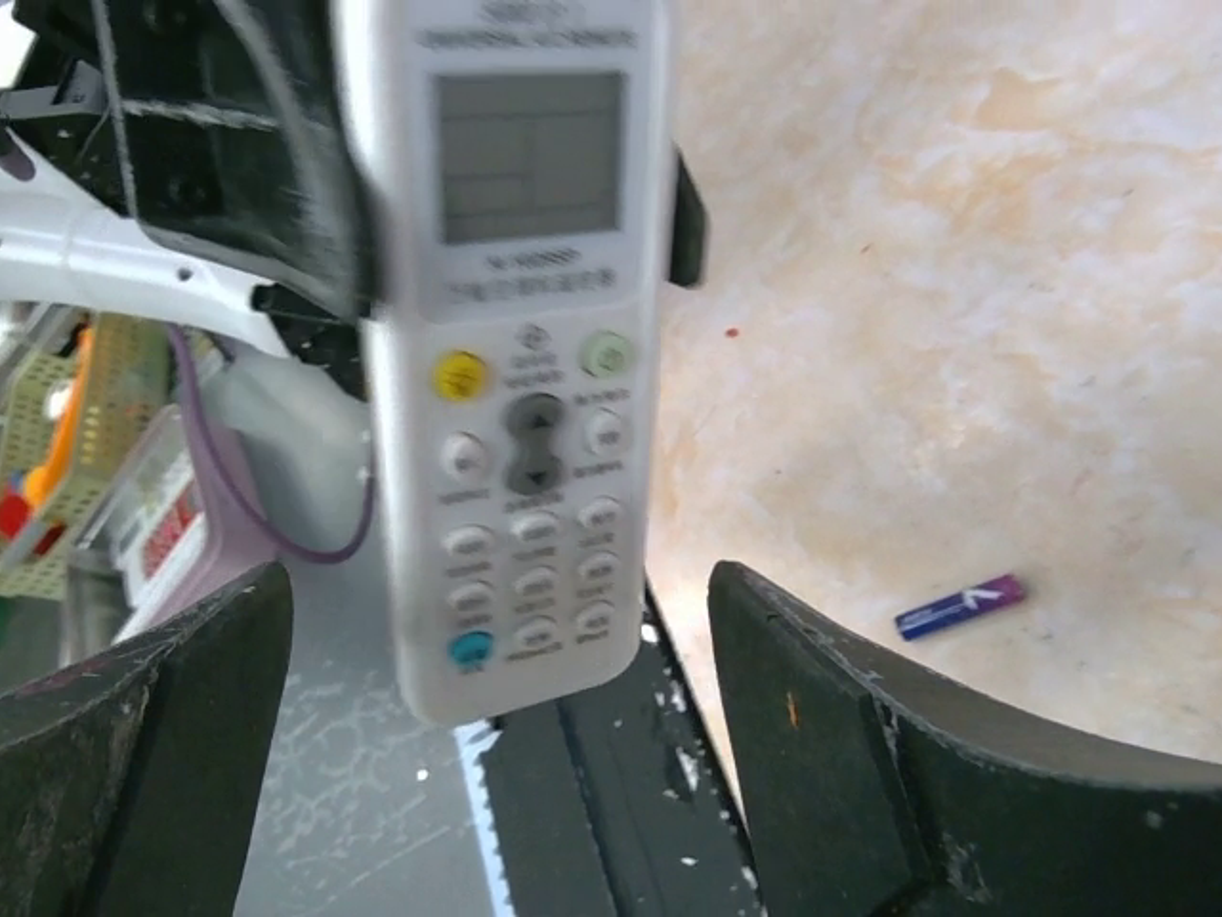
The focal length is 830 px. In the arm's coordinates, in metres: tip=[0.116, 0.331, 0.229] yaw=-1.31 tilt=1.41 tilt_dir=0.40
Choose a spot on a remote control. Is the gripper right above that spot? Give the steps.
Remote control: pixel (503, 94)
Spot straight below the gripper: (501, 578)
Error right in the picture: about 0.042 m
Error up in the picture: about 0.046 m
Picture right, in the arm's axes = (cos(yaw), sin(yaw)) = (cos(-1.31), sin(-1.31)) = (0.258, -0.966)
Picture up, in the arm's axes = (-sin(yaw), cos(yaw)) = (0.966, 0.258)
Move = error right * picture right + error up * picture up = 0.042 * (0.258, -0.966) + 0.046 * (0.966, 0.258) = (0.055, -0.029) m
Goal = tip + move = (0.116, 0.331) + (0.055, -0.029) = (0.171, 0.302) m
Distance to move = sqrt(0.055^2 + (-0.029)^2) = 0.062 m
Lined up (within 0.02 m)? 0.062 >= 0.02, so no
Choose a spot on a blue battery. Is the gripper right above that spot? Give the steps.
Blue battery: pixel (997, 593)
Spot straight below the gripper: (501, 578)
Error right in the picture: about 0.049 m
Error up in the picture: about 0.043 m
Picture right, in the arm's axes = (cos(yaw), sin(yaw)) = (cos(-1.31), sin(-1.31)) = (0.258, -0.966)
Picture up, in the arm's axes = (-sin(yaw), cos(yaw)) = (0.966, 0.258)
Move = error right * picture right + error up * picture up = 0.049 * (0.258, -0.966) + 0.043 * (0.966, 0.258) = (0.054, -0.036) m
Goal = tip + move = (0.116, 0.331) + (0.054, -0.036) = (0.170, 0.295) m
Distance to move = sqrt(0.054^2 + (-0.036)^2) = 0.065 m
Lined up (within 0.02 m)? 0.065 >= 0.02, so no
